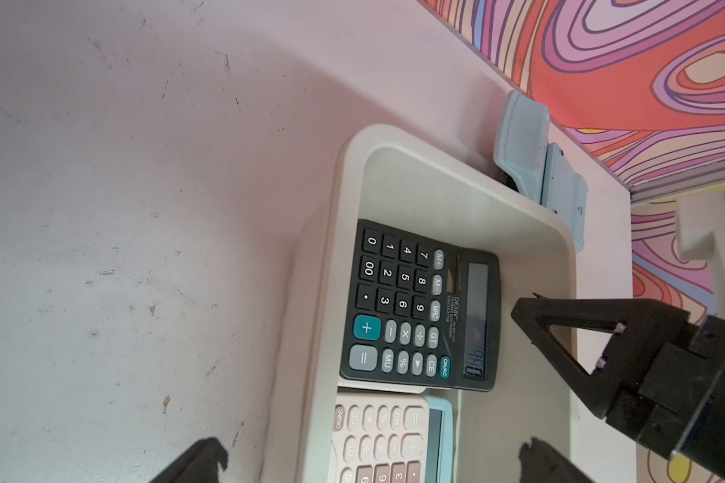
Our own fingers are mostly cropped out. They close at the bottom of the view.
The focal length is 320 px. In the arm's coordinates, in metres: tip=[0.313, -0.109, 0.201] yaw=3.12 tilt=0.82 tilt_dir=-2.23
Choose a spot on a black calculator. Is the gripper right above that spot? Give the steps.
Black calculator: pixel (422, 327)
Going straight down, the gripper lands at: (310, 423)
Offset right in the picture: about 0.128 m
Offset up in the picture: about 0.039 m
Picture right, in the arm's axes = (cos(yaw), sin(yaw)) = (cos(3.12), sin(3.12)) = (-1.000, 0.022)
Picture up, in the arm's axes = (-sin(yaw), cos(yaw)) = (-0.022, -1.000)
Move = offset right * picture right + offset up * picture up = 0.128 * (-1.000, 0.022) + 0.039 * (-0.022, -1.000) = (-0.129, -0.036) m
Target = tip + move = (0.313, -0.109) + (-0.129, -0.036) = (0.184, -0.145) m
Distance to move = sqrt((-0.129)^2 + (-0.036)^2) = 0.134 m
Lined up (within 0.02 m)? 0.134 >= 0.02, so no
